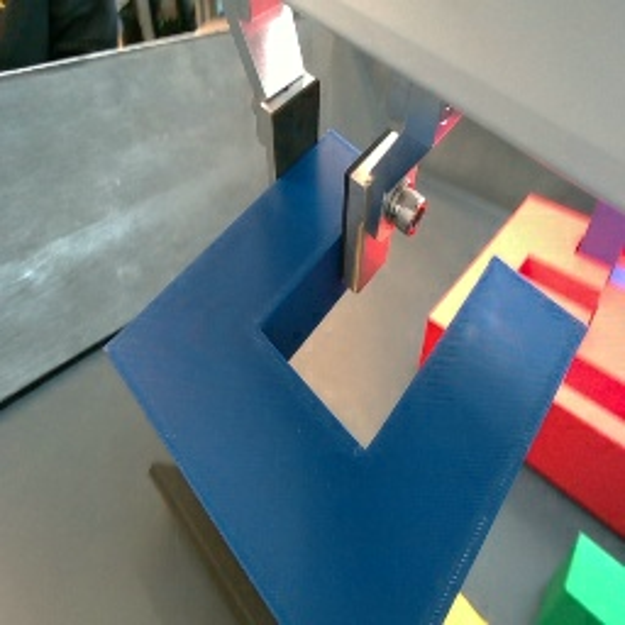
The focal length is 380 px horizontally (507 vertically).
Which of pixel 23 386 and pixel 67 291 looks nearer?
pixel 23 386

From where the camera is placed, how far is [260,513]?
9.9 centimetres

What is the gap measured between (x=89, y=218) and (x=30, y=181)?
5.1 cm

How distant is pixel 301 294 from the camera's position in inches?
5.28

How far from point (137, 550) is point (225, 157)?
0.327 metres

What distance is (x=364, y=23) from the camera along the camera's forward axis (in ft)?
0.244

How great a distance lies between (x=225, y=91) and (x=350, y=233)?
1.314ft

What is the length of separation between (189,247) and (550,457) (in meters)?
0.351

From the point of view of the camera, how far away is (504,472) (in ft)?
0.331

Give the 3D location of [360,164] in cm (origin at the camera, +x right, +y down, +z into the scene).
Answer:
(1.7, -3.5, 12.1)

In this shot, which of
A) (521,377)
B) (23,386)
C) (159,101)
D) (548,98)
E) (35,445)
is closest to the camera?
(548,98)

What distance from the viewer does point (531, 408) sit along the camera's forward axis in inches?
4.24

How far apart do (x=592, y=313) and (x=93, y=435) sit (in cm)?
42.3

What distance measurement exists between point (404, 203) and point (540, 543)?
22.3 cm

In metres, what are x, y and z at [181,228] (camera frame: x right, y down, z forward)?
(-0.131, -0.067, 0.403)

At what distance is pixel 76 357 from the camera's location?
13.35 inches

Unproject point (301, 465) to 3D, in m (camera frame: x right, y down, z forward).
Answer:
(-0.001, 0.032, 0.104)

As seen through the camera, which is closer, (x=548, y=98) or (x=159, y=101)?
(x=548, y=98)

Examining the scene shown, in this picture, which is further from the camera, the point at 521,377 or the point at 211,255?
the point at 211,255

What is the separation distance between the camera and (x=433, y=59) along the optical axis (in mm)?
67

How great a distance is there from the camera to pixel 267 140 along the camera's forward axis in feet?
0.472

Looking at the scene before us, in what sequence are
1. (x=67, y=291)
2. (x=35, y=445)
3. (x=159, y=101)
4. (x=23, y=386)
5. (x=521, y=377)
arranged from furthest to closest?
(x=159, y=101)
(x=67, y=291)
(x=23, y=386)
(x=35, y=445)
(x=521, y=377)

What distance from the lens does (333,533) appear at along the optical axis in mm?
97
